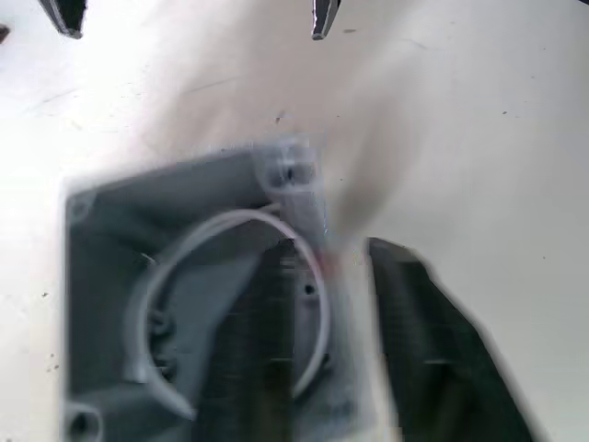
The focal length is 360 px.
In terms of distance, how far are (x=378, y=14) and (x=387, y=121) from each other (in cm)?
5.6

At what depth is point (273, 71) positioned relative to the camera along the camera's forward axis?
0.514ft

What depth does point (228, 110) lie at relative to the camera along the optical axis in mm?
153

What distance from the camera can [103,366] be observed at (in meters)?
0.088

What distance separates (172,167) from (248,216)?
0.028 m

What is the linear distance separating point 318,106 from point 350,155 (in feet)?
0.086

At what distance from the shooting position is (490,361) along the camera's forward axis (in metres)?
0.061

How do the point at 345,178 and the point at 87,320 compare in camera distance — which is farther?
the point at 345,178

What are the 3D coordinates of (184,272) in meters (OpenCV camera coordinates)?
(-0.034, 0.016, 0.113)

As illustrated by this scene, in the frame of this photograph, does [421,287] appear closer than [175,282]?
Yes

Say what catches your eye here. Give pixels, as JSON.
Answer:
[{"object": "white wire", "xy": [172, 259]}]

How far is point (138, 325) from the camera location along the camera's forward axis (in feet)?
0.328

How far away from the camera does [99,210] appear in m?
0.096

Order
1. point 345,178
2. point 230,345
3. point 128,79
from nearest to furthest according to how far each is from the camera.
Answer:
1. point 230,345
2. point 345,178
3. point 128,79

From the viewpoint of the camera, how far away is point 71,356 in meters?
0.082

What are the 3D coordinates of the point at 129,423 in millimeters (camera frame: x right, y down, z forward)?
(-39, 48, 84)

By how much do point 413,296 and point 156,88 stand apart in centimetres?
14.6

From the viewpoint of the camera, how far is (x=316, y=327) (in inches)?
3.70
